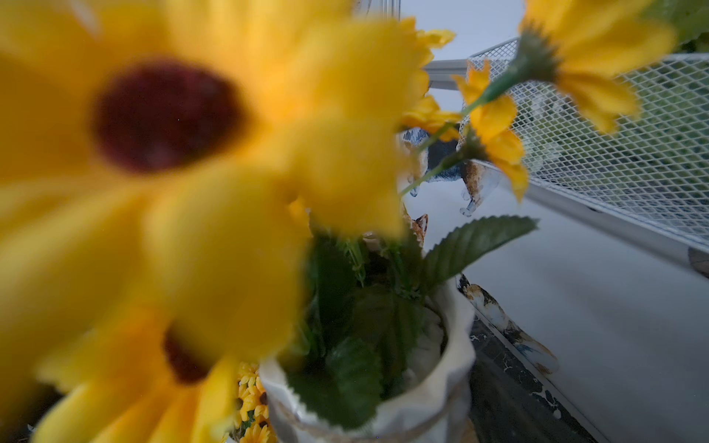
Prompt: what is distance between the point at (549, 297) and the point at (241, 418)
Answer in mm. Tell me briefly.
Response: Somewhere around 457 mm.

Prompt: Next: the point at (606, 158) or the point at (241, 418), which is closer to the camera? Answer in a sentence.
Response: It looks like the point at (606, 158) is nearer.

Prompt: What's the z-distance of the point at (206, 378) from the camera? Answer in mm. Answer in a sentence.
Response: That's 71 mm.

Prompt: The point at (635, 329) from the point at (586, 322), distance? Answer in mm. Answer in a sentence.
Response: I get 50 mm.

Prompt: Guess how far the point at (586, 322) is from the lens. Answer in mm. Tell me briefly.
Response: 348 mm.

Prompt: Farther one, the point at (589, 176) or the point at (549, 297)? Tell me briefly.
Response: Looks like the point at (549, 297).

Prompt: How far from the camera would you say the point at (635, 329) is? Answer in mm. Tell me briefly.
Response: Estimated at 300 mm.

